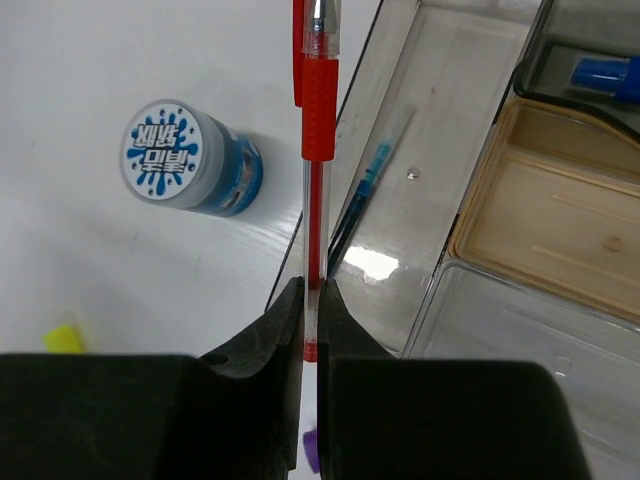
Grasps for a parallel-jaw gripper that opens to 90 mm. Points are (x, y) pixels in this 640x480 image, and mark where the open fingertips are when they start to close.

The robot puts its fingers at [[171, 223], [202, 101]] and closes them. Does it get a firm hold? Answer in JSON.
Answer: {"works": true}

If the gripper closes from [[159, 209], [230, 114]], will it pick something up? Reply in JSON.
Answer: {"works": true}

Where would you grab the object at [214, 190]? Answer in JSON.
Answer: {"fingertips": [[171, 223], [215, 102]]}

